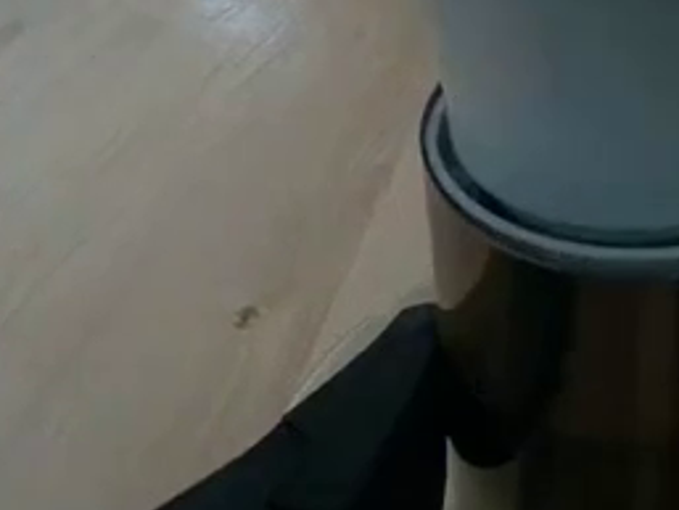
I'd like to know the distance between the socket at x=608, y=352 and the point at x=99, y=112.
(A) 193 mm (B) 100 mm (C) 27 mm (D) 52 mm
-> (A)
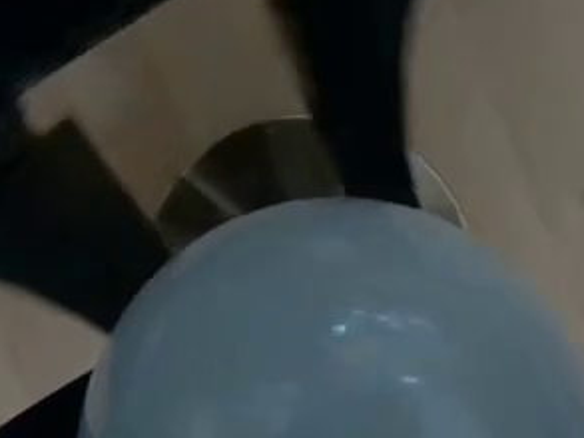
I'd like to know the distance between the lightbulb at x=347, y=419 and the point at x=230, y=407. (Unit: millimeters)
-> 11 mm.
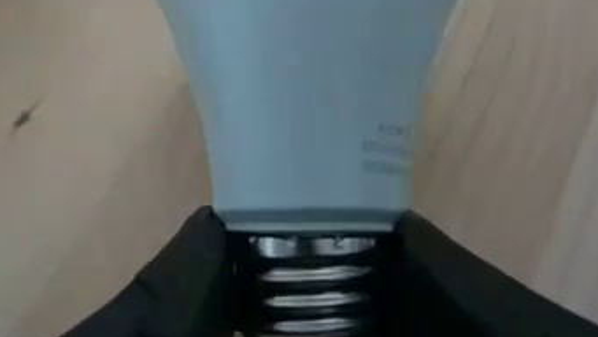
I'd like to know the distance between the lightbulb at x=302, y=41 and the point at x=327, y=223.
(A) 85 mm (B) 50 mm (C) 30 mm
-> (C)
